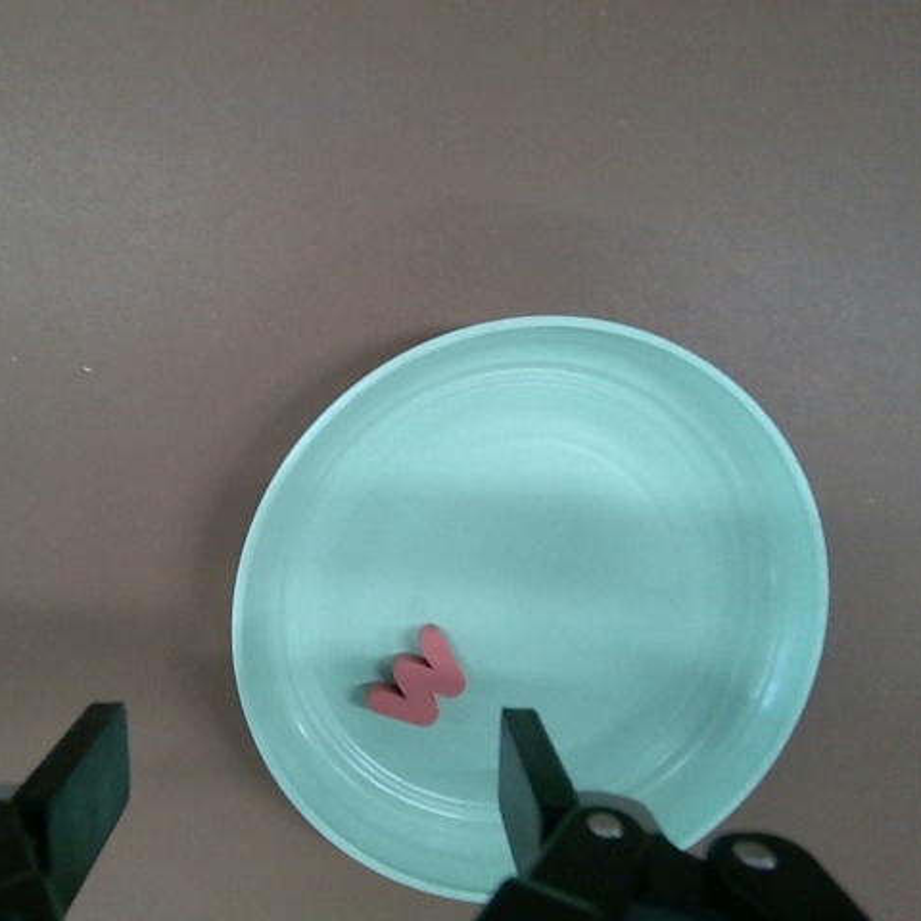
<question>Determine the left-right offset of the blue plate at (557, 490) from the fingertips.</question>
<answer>7.7 centimetres to the right</answer>
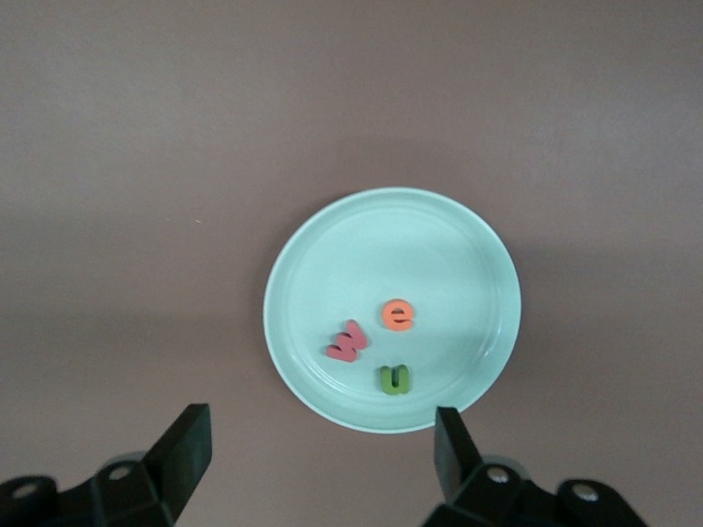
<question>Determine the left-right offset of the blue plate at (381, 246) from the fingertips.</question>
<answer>3.4 centimetres to the right</answer>
